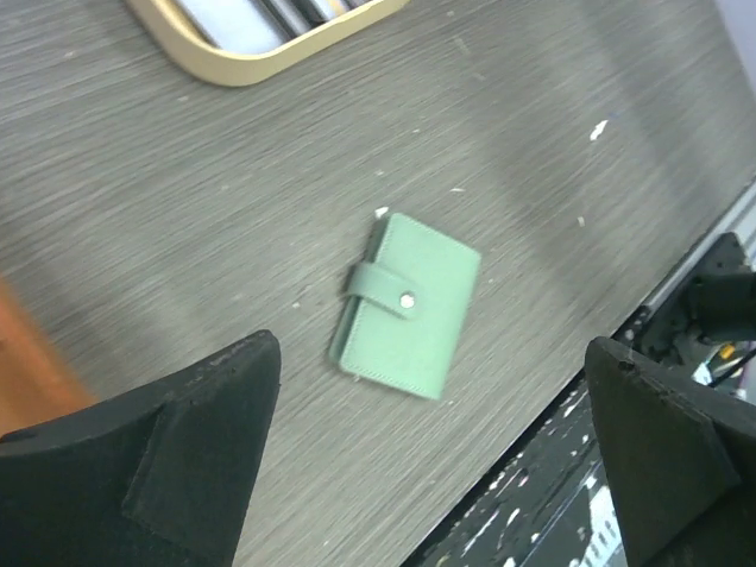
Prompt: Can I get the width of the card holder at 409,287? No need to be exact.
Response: Somewhere near 8 cm.

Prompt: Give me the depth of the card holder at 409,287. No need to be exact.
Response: Looks like 32 cm.

